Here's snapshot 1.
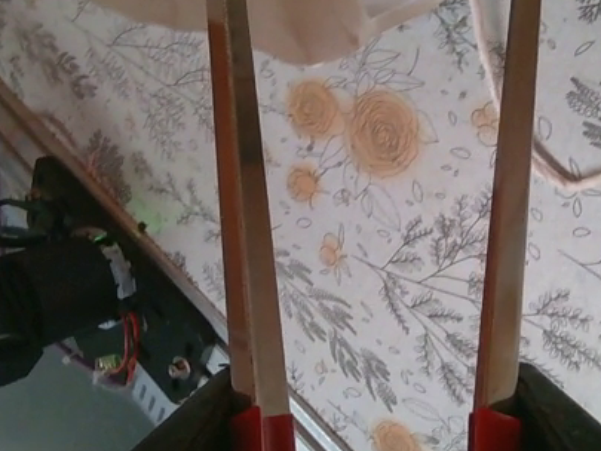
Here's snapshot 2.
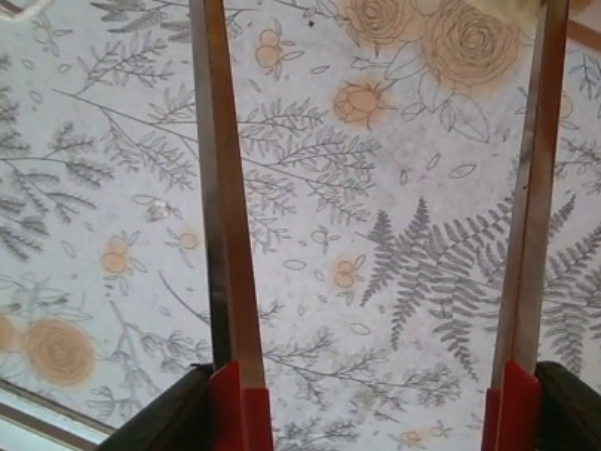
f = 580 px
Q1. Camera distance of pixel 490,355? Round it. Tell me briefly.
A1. Depth: 27 cm.

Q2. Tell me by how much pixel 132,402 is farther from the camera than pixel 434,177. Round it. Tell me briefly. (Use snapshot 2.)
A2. Something like 7 cm.

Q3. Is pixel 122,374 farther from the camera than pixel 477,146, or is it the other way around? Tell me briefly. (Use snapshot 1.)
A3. Pixel 122,374.

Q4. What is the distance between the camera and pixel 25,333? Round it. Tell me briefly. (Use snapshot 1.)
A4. 34 cm, roughly.

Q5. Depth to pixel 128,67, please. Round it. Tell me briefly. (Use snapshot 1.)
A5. I'd estimate 37 cm.

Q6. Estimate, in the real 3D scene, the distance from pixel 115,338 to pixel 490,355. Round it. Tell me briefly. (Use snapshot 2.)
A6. Looks like 19 cm.

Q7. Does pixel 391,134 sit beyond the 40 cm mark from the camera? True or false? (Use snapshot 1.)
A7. false

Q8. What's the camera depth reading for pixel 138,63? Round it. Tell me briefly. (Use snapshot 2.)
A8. Depth: 27 cm.

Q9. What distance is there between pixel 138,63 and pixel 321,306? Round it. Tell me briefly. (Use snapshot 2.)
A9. My estimate is 14 cm.

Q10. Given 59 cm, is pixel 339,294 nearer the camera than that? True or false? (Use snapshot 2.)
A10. true

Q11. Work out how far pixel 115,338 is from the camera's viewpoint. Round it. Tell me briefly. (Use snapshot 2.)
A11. Estimated at 32 cm.

